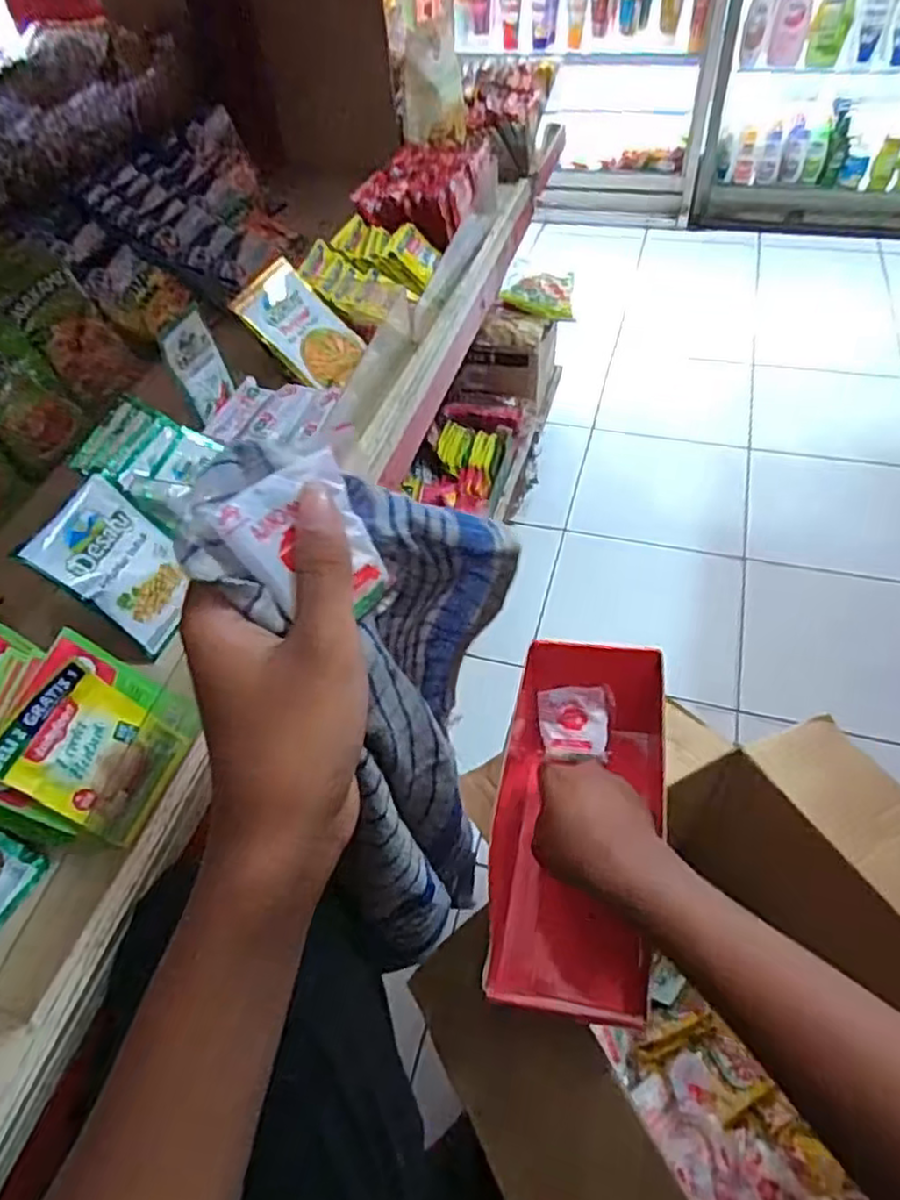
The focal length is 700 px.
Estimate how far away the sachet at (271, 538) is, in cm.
26.9
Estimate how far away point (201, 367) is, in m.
0.580
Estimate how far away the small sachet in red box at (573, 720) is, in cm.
61.6
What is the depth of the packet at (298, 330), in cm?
65.8
